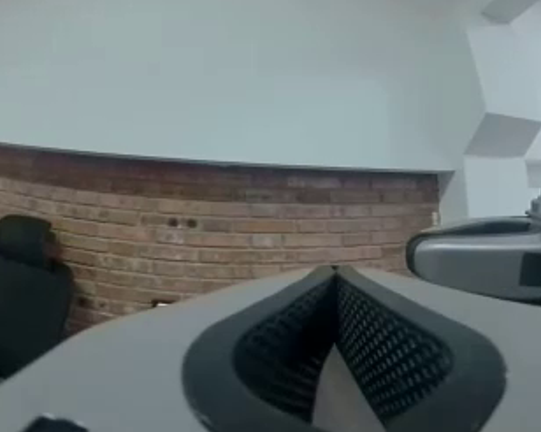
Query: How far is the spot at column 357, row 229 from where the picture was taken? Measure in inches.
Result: Approx. 43.1 inches.
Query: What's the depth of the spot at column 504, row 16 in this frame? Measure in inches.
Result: Approx. 26.9 inches.
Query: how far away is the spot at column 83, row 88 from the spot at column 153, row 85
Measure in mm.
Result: Approx. 303 millimetres.
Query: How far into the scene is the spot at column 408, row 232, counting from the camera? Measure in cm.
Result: Approx. 110.1 centimetres.
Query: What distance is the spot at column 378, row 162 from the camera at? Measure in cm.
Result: Approx. 94.0 centimetres.
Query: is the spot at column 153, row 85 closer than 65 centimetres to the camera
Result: No.
